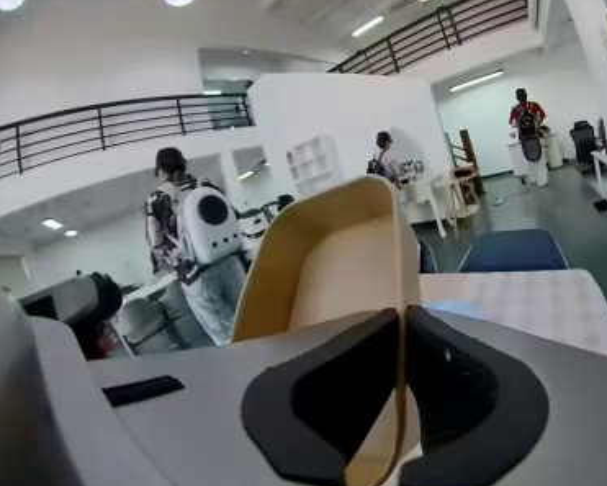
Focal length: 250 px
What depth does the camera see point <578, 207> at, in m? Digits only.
1.600
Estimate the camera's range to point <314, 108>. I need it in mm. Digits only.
3834
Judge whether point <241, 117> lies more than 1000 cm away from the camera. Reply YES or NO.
NO
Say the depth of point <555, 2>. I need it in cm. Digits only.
80.8
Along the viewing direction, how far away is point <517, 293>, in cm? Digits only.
49.4
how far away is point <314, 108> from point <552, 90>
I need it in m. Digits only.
4.564
